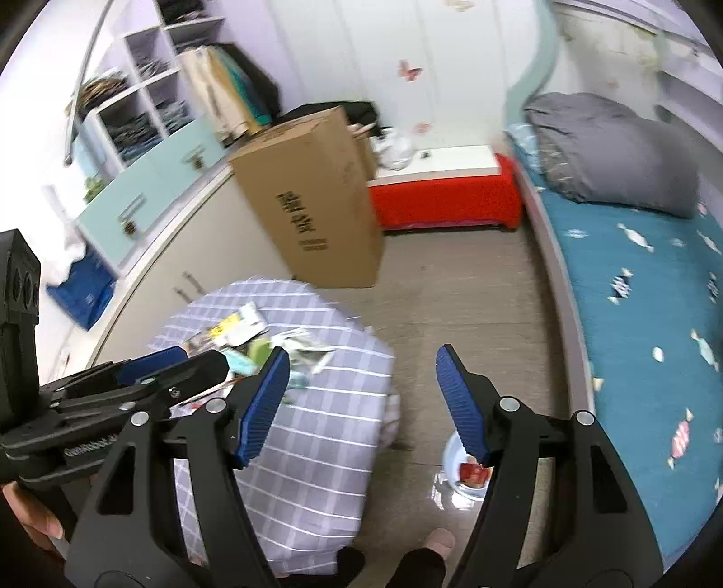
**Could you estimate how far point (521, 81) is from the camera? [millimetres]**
Around 1009 mm.

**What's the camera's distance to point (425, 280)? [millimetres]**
Around 1356 mm.

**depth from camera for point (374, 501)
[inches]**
Around 29.2 in.

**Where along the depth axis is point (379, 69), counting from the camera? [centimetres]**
Around 118.7 cm.

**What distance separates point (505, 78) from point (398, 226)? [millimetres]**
Around 1065 mm.

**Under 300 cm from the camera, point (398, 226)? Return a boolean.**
True

